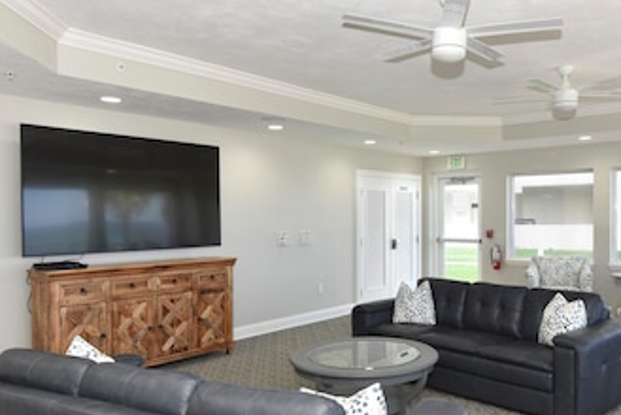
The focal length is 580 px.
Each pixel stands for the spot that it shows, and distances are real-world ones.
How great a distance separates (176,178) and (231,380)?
2161mm

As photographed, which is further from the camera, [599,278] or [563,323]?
[599,278]

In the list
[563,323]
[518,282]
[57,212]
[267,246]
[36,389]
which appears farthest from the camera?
[518,282]

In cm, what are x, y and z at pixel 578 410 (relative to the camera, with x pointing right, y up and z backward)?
(176, -133, -356)

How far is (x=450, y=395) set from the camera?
4436 millimetres

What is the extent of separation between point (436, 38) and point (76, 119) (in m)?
3.66

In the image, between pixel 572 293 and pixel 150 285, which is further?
pixel 150 285

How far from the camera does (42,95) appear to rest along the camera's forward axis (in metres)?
5.19

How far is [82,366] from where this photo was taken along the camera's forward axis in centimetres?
244

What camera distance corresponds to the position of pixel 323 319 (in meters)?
7.90

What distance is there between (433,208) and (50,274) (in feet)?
21.0

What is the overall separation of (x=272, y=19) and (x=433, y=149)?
506cm

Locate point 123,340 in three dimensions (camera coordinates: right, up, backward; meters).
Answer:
(-1.61, -1.18, -5.24)

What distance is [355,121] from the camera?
22.7ft

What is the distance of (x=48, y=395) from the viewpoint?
94.3 inches

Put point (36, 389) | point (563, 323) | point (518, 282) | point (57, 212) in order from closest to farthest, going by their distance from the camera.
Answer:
1. point (36, 389)
2. point (563, 323)
3. point (57, 212)
4. point (518, 282)

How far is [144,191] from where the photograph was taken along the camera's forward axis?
5.84 m

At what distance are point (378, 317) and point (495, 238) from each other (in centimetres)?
443

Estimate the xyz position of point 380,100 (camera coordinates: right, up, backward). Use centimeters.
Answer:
(83, 121, -674)

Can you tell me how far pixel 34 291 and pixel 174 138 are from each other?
212cm

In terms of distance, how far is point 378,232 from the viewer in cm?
888

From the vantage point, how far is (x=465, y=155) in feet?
29.8

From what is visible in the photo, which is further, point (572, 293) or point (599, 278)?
point (599, 278)
